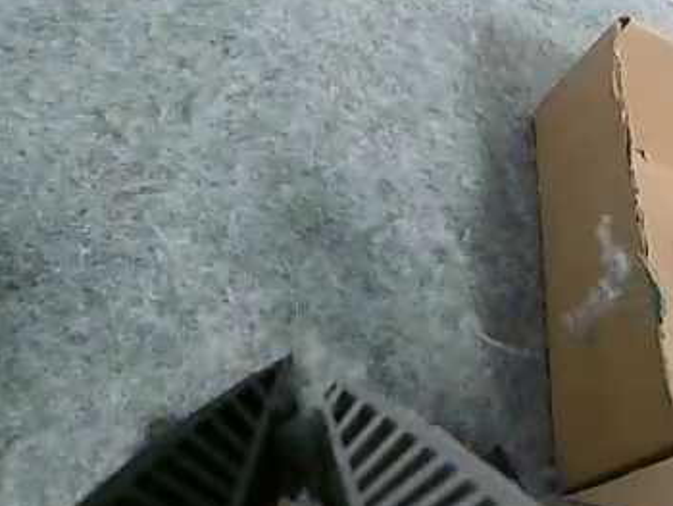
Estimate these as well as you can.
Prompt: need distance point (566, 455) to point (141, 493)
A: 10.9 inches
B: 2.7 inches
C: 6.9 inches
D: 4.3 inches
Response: C

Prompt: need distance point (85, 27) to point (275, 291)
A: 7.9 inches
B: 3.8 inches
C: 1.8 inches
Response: B

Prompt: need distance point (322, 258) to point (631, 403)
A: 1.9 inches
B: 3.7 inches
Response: B

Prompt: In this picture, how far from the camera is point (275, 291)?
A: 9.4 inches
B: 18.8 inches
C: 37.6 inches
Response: A

